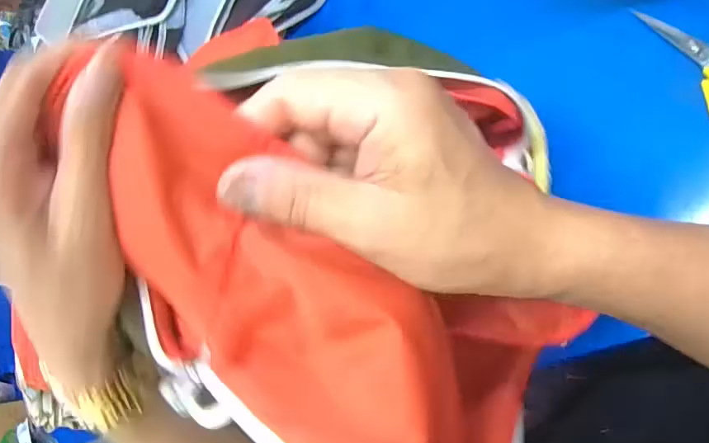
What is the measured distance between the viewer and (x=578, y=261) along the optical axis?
0.189m

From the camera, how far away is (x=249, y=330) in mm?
191

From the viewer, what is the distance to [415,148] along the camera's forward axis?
17.0 centimetres

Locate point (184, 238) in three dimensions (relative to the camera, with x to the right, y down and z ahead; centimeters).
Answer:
(-6.3, 0.5, 18.0)

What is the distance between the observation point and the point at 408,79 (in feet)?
0.560

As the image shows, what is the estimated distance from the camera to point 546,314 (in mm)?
304

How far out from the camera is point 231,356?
195mm

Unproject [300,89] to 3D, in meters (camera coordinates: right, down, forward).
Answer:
(-0.021, -0.047, 0.178)

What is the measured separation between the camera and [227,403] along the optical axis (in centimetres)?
18.8

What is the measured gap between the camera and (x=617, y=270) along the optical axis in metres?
0.189

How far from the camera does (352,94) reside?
17.3 centimetres

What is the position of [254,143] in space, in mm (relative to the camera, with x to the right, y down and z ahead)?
(-38, -29, 189)
